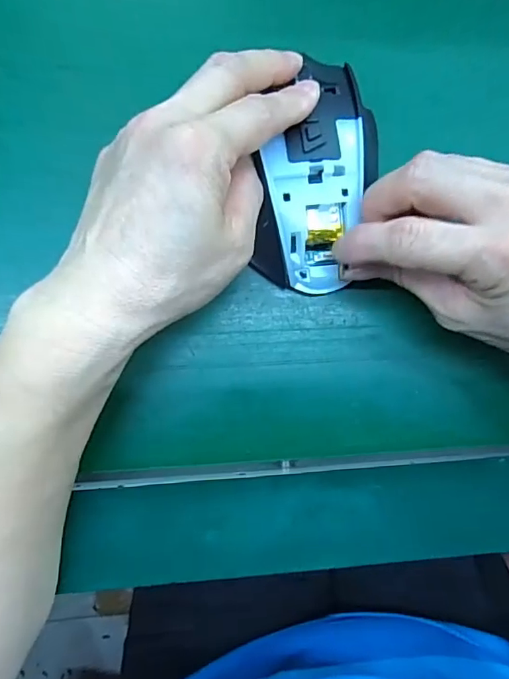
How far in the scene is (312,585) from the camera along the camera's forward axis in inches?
16.18

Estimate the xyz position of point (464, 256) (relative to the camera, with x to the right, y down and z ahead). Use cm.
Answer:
(8.0, -3.2, 19.0)

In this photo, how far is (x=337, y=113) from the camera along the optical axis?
0.237m

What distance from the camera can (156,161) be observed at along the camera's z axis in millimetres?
183

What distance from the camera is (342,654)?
0.334 meters

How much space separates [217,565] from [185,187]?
178mm

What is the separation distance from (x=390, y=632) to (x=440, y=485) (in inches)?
6.52

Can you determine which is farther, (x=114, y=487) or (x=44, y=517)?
(x=114, y=487)

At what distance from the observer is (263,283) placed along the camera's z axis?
0.264 metres

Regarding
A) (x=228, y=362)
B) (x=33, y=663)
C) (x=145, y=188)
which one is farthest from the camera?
(x=33, y=663)

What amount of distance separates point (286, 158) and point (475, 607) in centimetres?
38.8

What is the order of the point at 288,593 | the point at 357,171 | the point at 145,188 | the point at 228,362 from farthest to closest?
the point at 288,593, the point at 228,362, the point at 357,171, the point at 145,188

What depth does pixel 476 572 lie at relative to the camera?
422 millimetres

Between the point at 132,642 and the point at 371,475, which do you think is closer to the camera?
the point at 371,475

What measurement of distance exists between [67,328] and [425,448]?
190 mm

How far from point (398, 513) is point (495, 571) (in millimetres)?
224

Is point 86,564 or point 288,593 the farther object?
point 288,593

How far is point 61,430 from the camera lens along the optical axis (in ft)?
0.632

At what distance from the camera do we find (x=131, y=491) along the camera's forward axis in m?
0.246

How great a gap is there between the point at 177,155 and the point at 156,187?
1.4 cm

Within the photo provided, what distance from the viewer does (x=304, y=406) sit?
0.263 meters

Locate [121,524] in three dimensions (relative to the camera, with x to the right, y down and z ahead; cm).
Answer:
(-6.4, 9.0, 24.3)

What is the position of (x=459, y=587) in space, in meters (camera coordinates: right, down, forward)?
(0.173, 0.209, 0.414)
